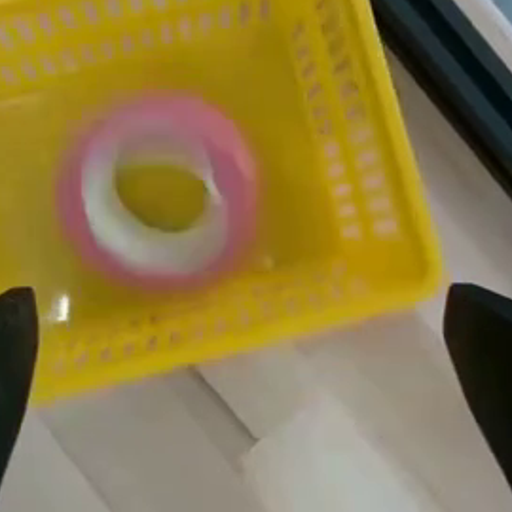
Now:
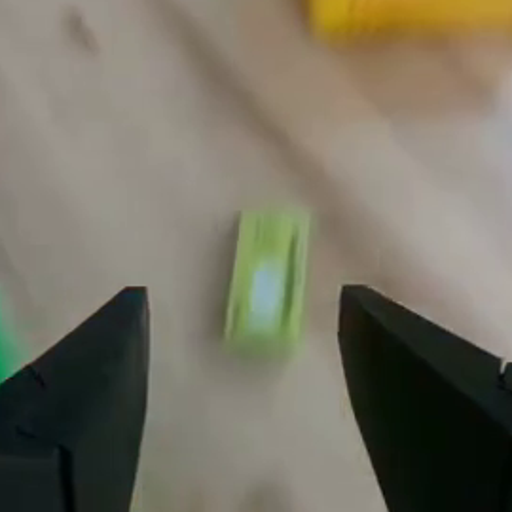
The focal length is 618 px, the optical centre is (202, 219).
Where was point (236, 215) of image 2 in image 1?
out of view
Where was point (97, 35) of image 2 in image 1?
out of view
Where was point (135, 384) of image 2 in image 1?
on the gripper
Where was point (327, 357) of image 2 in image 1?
out of view
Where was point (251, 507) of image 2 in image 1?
out of view
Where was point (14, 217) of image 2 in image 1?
out of view
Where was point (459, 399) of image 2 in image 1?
on the gripper
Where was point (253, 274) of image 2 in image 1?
out of view
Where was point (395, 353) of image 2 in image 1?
on the gripper
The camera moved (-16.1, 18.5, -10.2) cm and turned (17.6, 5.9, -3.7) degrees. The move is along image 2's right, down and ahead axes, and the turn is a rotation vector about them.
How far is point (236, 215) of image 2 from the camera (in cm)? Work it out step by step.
Match in image 1: out of view, so can't triangulate
Depth by eye ~ 26.2 cm
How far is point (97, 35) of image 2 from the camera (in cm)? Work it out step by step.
Match in image 1: out of view, so can't triangulate
Depth by eye ~ 28.3 cm
